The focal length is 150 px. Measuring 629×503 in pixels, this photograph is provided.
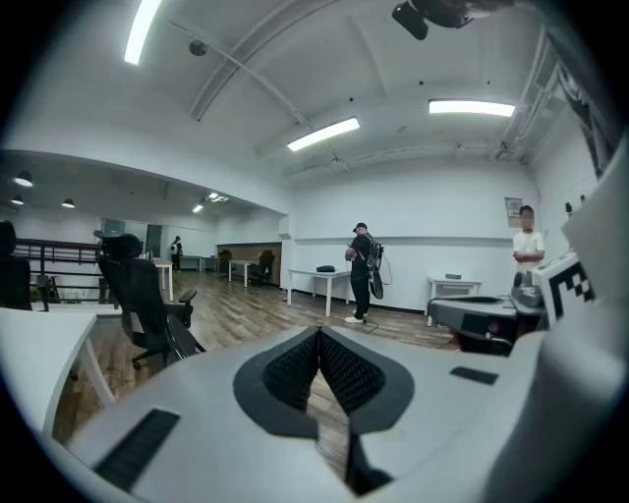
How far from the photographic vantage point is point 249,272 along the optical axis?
4917 mm

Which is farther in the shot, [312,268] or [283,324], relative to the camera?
[312,268]

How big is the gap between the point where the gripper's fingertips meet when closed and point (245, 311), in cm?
276.0

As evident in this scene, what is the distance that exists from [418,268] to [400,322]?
1.101 m

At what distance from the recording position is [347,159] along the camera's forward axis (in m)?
2.884

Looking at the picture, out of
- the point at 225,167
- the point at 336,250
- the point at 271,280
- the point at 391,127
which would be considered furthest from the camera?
the point at 271,280

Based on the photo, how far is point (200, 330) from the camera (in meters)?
1.487

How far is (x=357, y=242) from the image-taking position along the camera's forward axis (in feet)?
7.629

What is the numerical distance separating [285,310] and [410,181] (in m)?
3.558

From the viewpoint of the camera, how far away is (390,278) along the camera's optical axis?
283.6 centimetres

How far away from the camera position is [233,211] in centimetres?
586.6

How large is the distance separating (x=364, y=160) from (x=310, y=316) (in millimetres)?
3366

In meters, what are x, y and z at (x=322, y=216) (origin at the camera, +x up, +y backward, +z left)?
(0.909, -3.617, -0.132)

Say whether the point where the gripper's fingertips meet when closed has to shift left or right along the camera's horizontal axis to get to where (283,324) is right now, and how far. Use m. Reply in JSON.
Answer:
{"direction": "left", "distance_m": 0.514}

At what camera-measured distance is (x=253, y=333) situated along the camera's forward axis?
66.43 inches

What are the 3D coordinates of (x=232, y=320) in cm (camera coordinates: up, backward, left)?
(-102.1, -194.8, 128.1)

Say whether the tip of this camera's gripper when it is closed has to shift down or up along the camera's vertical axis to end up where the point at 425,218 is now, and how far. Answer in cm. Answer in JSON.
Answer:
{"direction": "up", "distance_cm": 71.8}

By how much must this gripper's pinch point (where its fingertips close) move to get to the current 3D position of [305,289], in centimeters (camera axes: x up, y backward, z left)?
(-92.7, -382.4, 34.1)

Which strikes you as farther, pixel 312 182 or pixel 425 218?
pixel 312 182

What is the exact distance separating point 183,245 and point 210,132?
4.952 m

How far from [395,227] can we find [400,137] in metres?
1.815

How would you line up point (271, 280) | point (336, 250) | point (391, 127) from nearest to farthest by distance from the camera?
point (391, 127) → point (336, 250) → point (271, 280)

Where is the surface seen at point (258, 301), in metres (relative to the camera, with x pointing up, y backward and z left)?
(-1.052, -3.041, 1.280)

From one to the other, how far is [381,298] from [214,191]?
3.567m

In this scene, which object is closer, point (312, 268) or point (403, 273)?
point (403, 273)

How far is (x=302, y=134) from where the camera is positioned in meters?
2.500

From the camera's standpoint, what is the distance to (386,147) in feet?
8.000
